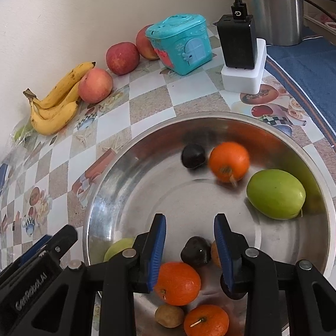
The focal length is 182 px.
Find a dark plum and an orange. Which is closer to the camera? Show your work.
Dark plum: pixel (193, 156), depth ≈ 17.4 cm
Orange: pixel (228, 162), depth ≈ 15.2 cm
Depths: 15.2 < 17.4
Closer to the camera: orange
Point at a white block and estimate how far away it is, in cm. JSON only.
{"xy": [241, 82], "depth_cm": 19.9}
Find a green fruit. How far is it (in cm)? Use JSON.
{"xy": [277, 194], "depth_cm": 12.2}
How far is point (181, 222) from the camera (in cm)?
17.1
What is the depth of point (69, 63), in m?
0.319
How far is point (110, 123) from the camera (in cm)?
26.2
